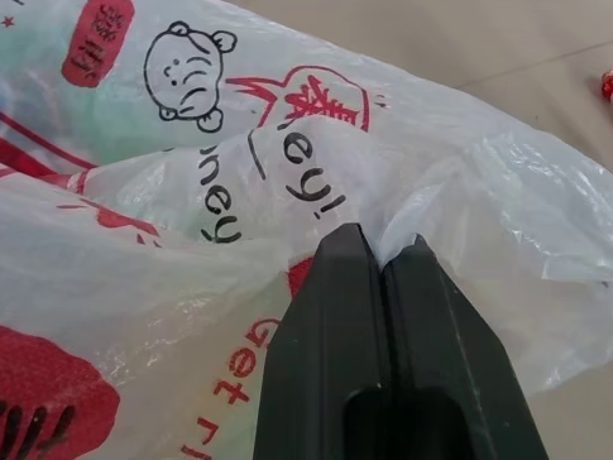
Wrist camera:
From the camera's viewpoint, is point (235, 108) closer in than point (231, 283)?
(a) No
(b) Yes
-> a
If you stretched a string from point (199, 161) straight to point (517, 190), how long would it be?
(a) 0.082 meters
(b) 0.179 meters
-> a
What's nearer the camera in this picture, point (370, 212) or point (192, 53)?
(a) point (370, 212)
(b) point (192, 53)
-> a
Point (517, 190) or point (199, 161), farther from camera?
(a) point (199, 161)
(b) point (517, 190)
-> a
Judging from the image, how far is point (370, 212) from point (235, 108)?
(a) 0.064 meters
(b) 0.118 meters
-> a
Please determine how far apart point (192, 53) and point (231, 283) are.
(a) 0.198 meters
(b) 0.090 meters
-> b
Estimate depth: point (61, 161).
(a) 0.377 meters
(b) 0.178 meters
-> b
